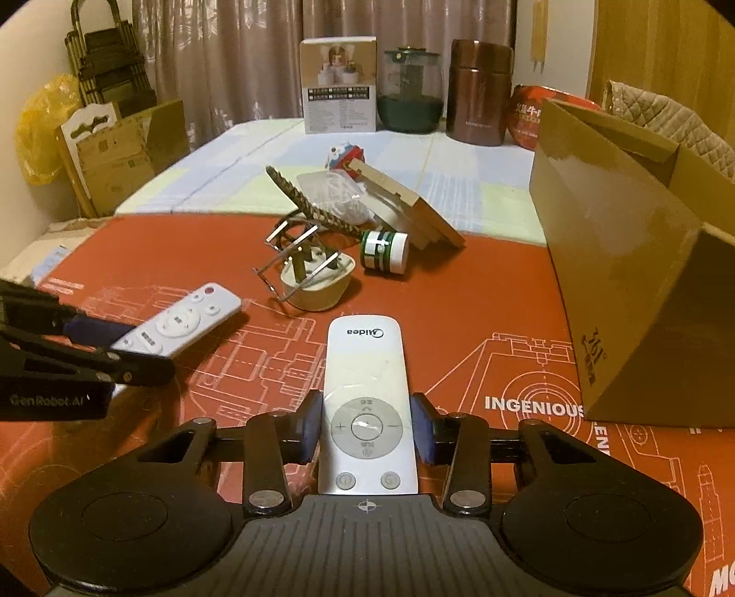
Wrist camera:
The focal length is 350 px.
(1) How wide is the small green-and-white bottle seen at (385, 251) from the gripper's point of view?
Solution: 3.5 cm
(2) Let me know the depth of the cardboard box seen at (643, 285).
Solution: 12.0 cm
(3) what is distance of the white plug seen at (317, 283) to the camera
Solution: 23.2 cm
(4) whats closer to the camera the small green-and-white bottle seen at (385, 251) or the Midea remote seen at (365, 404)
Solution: the Midea remote
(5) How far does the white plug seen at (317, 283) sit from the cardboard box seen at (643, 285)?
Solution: 19.6 cm
